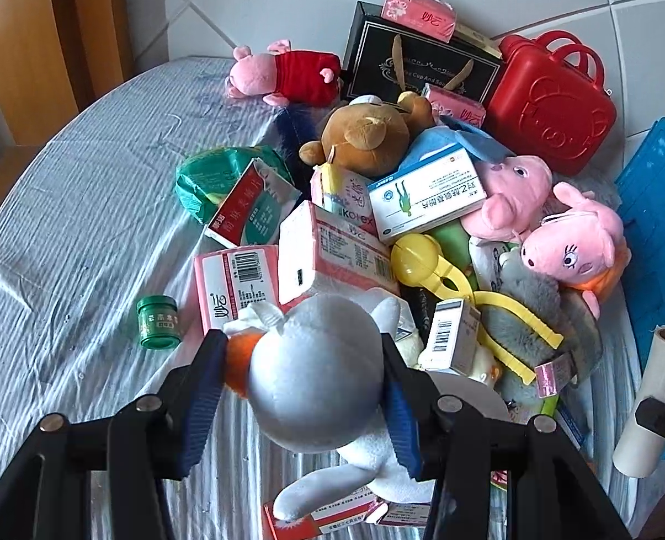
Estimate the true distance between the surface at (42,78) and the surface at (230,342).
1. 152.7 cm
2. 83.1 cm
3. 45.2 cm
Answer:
2
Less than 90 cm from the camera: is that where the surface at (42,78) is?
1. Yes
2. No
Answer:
1
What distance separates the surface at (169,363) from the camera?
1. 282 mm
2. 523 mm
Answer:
1
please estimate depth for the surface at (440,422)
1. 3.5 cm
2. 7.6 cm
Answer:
2
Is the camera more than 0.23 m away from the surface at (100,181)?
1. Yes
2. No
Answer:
1
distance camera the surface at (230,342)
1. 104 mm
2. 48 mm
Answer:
1
